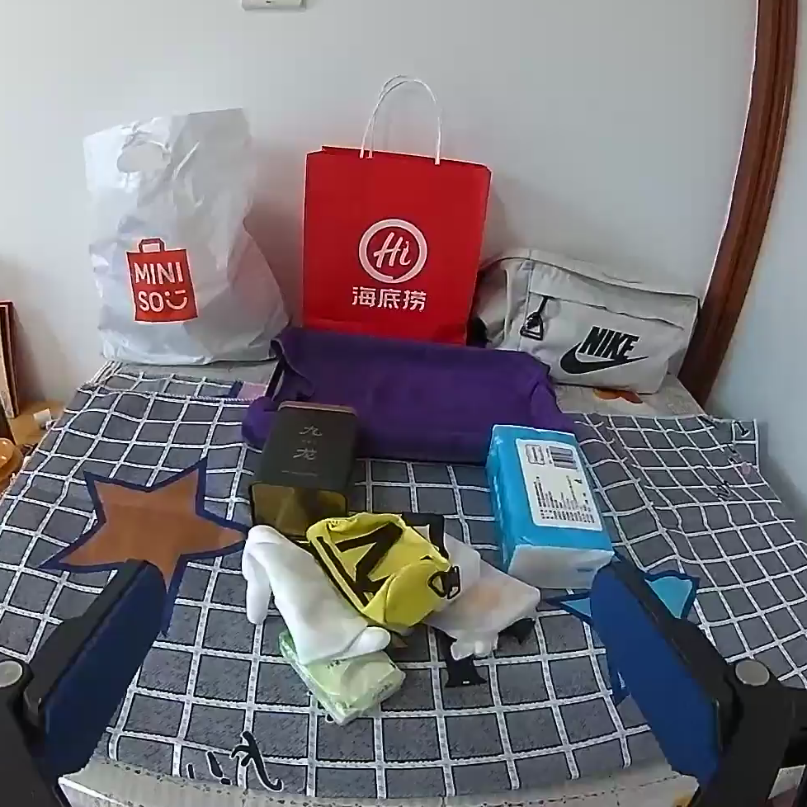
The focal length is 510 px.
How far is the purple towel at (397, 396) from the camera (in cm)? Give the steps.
Physical size ≈ 35.1 cm
Opposite edges: (269, 386), (560, 410)
Apparent size = √((560 − 269)² + (410 − 386)²) = 292 px
Distance = focal length × physical size ÷ apparent size = 510 × 35.1 ÷ 292 = 61.3 cm
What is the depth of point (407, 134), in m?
0.639
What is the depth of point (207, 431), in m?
0.533
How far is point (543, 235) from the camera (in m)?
0.734
